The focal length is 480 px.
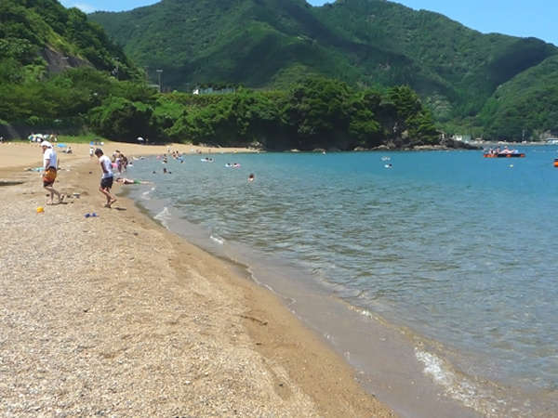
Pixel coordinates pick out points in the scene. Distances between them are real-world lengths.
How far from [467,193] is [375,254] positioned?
23404mm

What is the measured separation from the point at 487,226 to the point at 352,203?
788 centimetres

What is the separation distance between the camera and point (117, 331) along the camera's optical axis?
6.49 meters

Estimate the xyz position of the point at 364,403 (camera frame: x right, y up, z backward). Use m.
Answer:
(1.02, -2.33, -5.78)

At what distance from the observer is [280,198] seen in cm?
2811

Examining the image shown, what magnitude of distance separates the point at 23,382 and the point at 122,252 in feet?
20.8

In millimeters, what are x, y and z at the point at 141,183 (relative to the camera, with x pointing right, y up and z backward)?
(-9884, 1843, -34781)

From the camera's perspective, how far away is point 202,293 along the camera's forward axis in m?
9.02

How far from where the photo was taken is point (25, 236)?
12164mm

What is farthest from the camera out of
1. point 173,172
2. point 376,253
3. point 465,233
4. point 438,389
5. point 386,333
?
point 173,172

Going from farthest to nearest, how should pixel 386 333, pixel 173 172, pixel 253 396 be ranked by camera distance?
pixel 173 172 → pixel 386 333 → pixel 253 396

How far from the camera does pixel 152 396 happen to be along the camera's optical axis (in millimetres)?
4832

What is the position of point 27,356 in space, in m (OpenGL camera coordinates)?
(-2.85, -1.67, -5.47)

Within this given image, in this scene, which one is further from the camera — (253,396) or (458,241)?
(458,241)

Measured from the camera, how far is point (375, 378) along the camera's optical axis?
259 inches

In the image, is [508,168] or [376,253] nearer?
[376,253]

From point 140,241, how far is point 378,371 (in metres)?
8.04

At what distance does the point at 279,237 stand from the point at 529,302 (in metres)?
8.36

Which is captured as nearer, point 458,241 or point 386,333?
point 386,333

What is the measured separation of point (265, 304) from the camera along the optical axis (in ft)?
30.4

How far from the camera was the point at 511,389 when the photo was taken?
6391 millimetres

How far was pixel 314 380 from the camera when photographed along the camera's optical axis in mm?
6168

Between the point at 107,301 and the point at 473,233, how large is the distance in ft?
47.3
